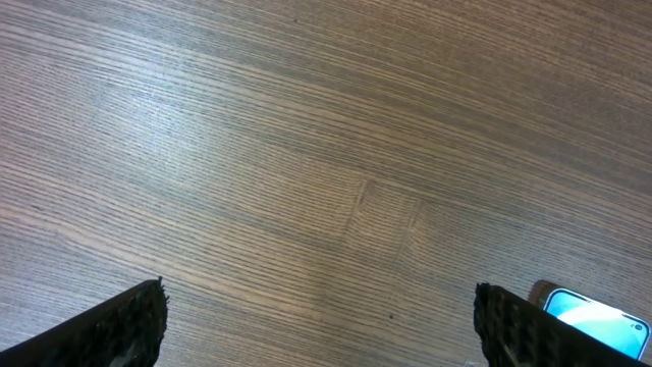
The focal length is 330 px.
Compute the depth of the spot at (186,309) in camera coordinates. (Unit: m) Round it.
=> 0.20 m
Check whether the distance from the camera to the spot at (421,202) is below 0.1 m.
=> No
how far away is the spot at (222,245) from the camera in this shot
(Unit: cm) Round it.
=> 20 cm
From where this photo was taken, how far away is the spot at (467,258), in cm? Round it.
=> 21 cm
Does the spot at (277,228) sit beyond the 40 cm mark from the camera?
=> No
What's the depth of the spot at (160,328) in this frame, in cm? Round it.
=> 9 cm
